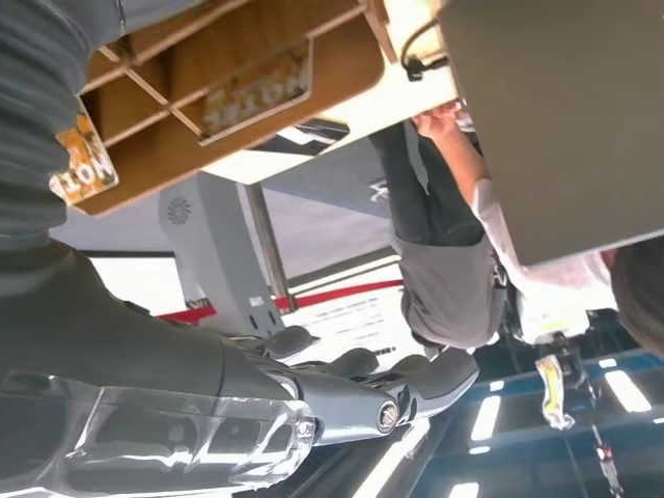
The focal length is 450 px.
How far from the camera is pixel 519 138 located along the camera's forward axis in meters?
0.298

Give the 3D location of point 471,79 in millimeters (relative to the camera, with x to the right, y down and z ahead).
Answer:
(105, -128, 330)

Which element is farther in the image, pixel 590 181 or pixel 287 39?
pixel 590 181

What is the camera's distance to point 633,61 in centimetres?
28.0

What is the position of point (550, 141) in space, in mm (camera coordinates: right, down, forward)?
(146, -72, 287)

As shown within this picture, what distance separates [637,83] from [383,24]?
0.640ft

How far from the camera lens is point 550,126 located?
11.45 inches

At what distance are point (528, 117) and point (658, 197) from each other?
0.320 feet

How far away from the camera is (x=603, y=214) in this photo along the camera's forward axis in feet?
0.845

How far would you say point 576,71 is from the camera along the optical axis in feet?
0.968

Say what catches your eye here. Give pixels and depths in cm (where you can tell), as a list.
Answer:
- printed key card [256, 91]
- box [239, 62]: 19.5 cm

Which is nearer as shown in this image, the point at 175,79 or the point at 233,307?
the point at 175,79

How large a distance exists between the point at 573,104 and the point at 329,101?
185mm

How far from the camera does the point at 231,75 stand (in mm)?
197

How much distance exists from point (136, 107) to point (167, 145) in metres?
0.027

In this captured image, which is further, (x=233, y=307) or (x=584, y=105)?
(x=233, y=307)

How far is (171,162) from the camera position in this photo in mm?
238

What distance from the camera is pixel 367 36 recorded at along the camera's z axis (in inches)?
7.95
